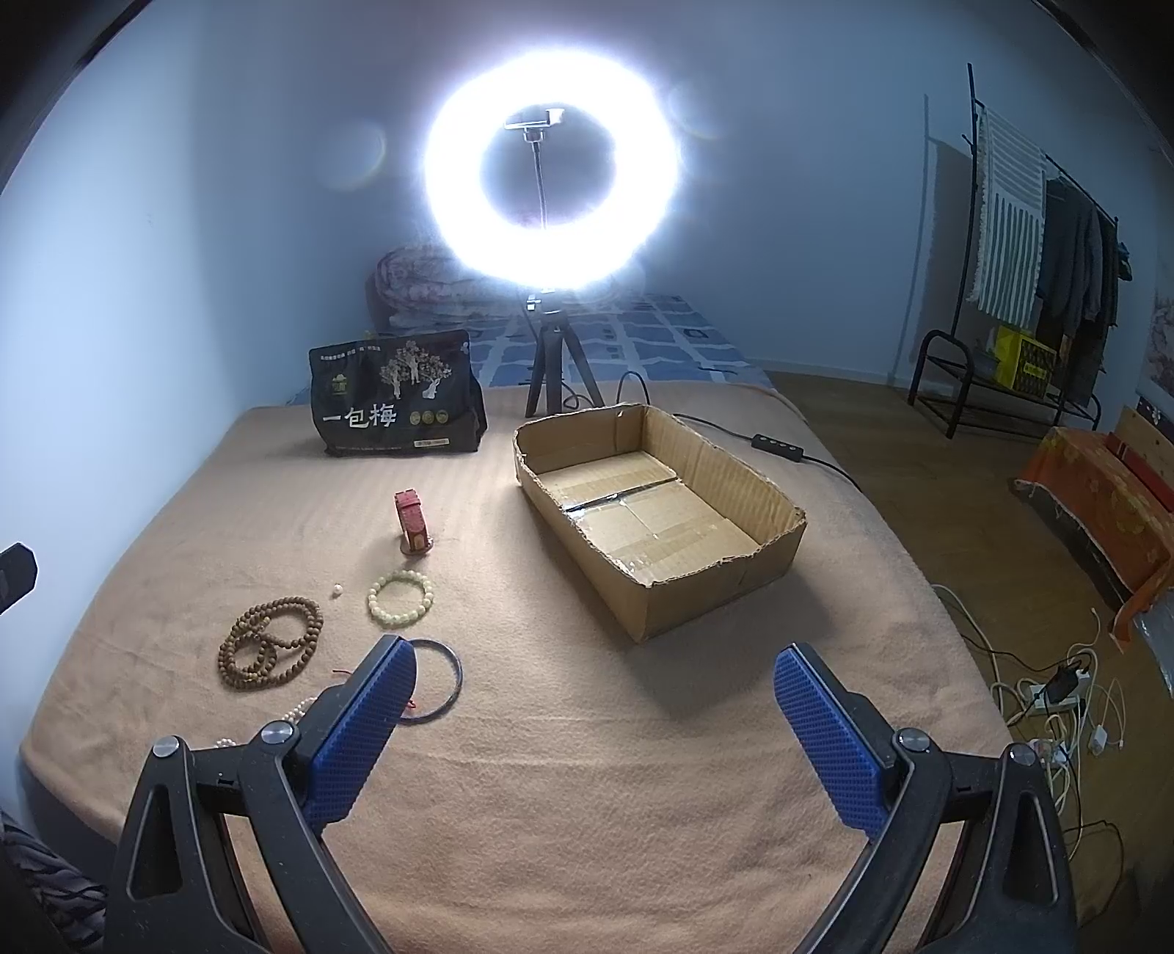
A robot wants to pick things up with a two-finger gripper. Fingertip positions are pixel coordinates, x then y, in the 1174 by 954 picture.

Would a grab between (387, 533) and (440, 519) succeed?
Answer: Yes

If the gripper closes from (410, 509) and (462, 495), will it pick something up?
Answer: No

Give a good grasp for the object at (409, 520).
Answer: [[394, 536], [436, 522]]

